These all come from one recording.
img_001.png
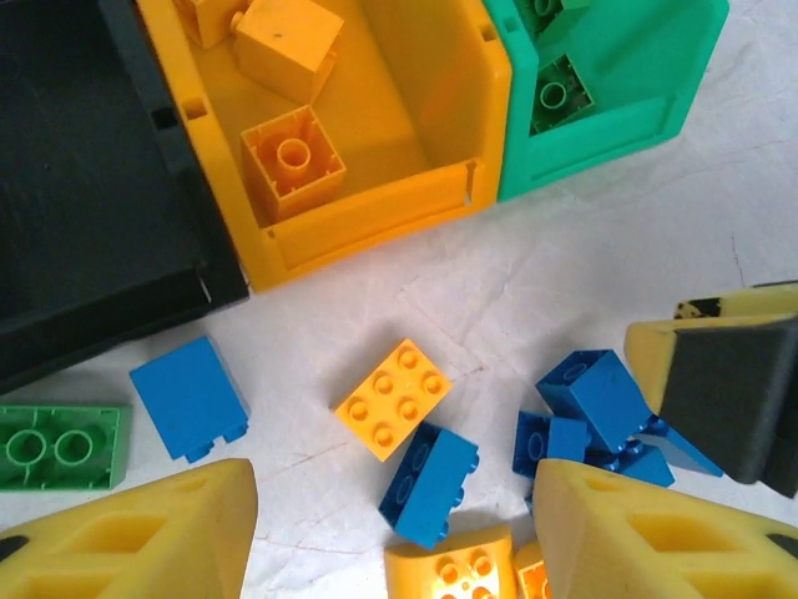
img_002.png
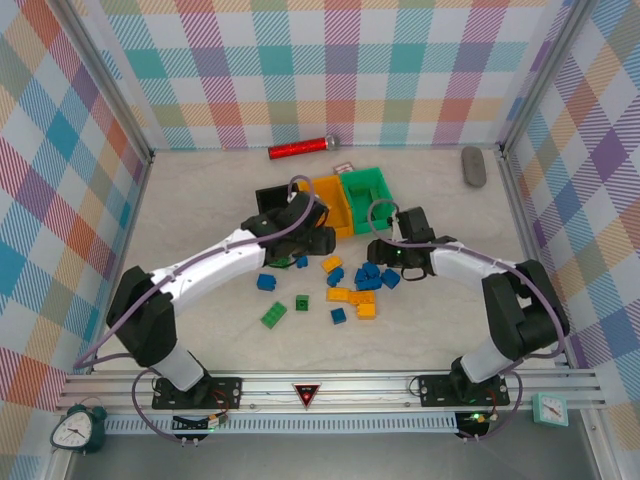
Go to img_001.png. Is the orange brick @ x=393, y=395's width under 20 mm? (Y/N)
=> N
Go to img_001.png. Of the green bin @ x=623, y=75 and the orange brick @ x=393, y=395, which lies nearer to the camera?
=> That would be the orange brick.
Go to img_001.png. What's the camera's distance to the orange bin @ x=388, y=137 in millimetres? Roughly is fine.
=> The depth is 254 mm.
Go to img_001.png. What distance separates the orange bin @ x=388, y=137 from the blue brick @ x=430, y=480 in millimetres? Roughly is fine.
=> My estimate is 169 mm.
